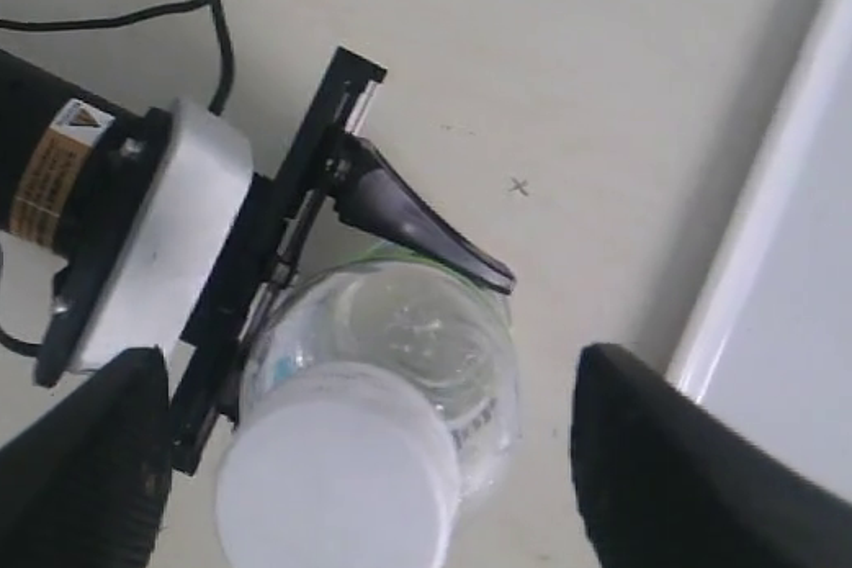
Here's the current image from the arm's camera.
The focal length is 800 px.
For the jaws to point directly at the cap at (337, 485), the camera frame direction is down.
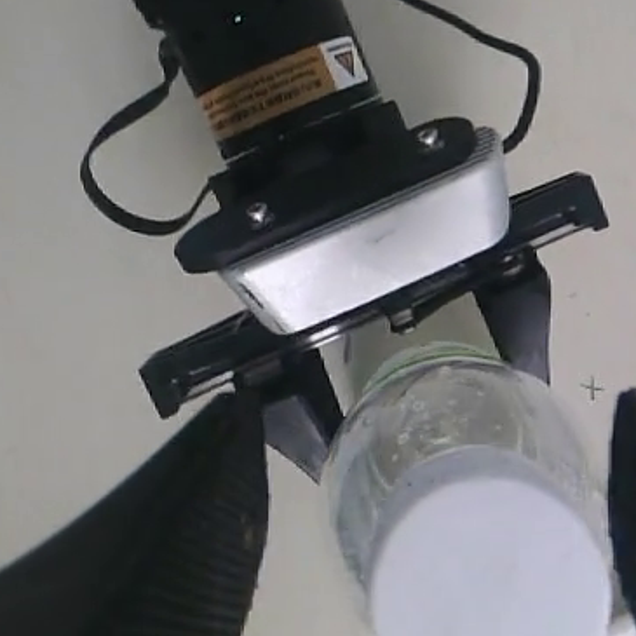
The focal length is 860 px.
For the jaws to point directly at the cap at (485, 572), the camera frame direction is down.
